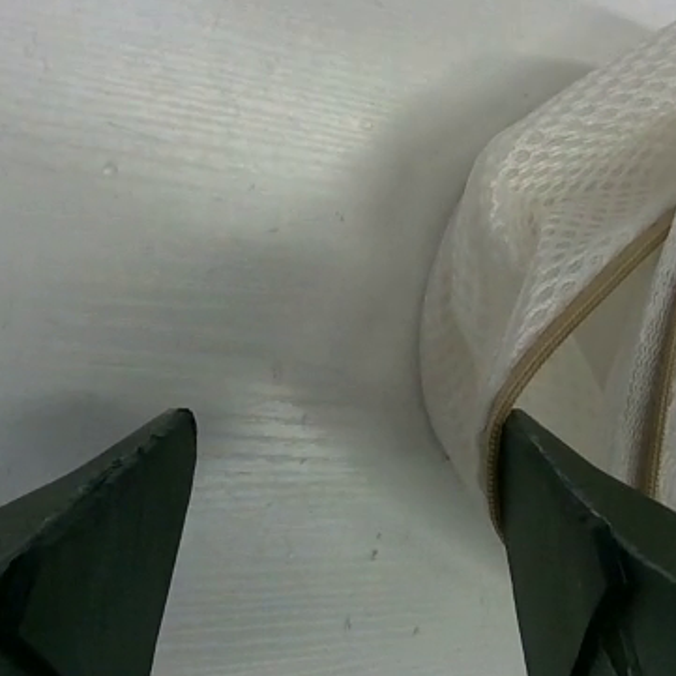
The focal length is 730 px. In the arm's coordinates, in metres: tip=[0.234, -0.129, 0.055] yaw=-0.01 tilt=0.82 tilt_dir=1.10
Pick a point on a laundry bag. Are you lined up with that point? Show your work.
Laundry bag: pixel (637, 272)
Spot straight below the gripper: (280, 374)
Error right in the image ~ 0.063 m
Error up in the image ~ 0.029 m
Image right, in the arm's axes = (cos(yaw), sin(yaw)) = (cos(-0.01), sin(-0.01)) = (1.000, -0.010)
Image up, in the arm's axes = (-sin(yaw), cos(yaw)) = (0.010, 1.000)
Move = error right * image right + error up * image up = 0.063 * (1.000, -0.010) + 0.029 * (0.010, 1.000) = (0.063, 0.028) m
New position = tip + move = (0.234, -0.129) + (0.063, 0.028) = (0.297, -0.101) m
Distance to move = sqrt(0.063**2 + 0.028**2) = 0.069 m
Lined up (within 0.02 m)? 0.069 >= 0.02, so no
